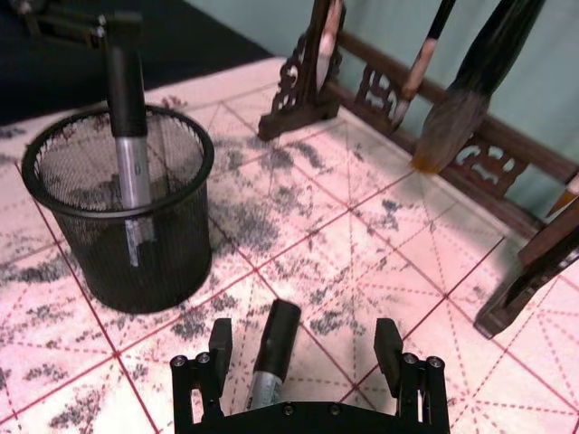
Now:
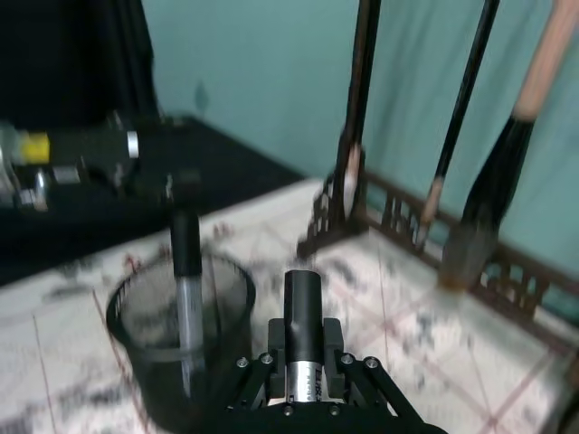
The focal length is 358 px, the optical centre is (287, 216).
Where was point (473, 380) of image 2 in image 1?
[432, 260]
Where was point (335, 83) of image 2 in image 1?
out of view
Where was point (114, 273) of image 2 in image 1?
hidden
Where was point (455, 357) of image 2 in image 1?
[417, 239]
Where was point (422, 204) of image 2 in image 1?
[406, 75]
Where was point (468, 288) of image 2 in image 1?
[440, 171]
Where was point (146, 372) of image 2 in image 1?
[81, 239]
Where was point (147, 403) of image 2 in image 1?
[87, 276]
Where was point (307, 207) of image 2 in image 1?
[272, 85]
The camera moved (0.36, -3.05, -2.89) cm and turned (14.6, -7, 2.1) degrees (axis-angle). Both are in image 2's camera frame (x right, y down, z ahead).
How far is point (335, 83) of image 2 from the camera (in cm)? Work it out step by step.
Same point in image 1: out of view, so can't triangulate
Depth ~ 45.7 cm
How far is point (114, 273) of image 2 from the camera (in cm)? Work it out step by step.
Same point in image 1: hidden, so can't triangulate
Depth ~ 36.3 cm
